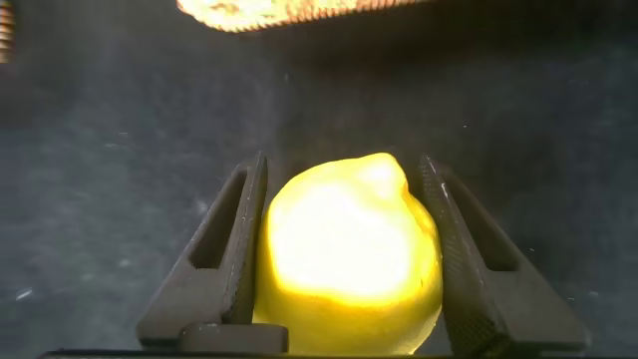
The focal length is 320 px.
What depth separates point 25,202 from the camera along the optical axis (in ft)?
0.507

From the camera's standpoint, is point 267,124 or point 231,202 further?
point 267,124

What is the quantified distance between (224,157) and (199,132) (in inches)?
0.59

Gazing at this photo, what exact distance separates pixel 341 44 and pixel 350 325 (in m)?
0.101

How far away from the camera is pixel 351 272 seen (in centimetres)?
9.3

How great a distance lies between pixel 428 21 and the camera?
12.3 centimetres

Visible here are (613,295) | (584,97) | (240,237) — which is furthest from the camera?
(613,295)

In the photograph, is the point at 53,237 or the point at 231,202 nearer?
the point at 231,202

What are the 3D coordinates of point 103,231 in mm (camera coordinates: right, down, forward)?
(-104, 24, 157)

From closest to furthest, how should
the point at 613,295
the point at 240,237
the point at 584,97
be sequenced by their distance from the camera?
the point at 240,237 < the point at 584,97 < the point at 613,295

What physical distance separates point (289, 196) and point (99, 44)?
10.4cm

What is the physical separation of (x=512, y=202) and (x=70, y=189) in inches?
8.01

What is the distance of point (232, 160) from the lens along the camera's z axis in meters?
0.143

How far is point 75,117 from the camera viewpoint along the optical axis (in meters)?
0.141

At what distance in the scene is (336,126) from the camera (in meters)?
0.137

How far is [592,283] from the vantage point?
0.496ft

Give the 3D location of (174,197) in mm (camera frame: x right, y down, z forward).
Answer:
(-66, 7, 150)

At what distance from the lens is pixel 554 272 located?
0.151m

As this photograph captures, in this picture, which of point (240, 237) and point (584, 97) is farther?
point (584, 97)

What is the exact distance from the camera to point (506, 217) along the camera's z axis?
14.4cm

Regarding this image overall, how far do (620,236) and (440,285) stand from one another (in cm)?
10.5

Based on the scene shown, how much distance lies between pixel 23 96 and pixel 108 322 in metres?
0.119

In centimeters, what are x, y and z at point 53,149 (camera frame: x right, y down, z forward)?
(-12.0, -1.5, 14.6)
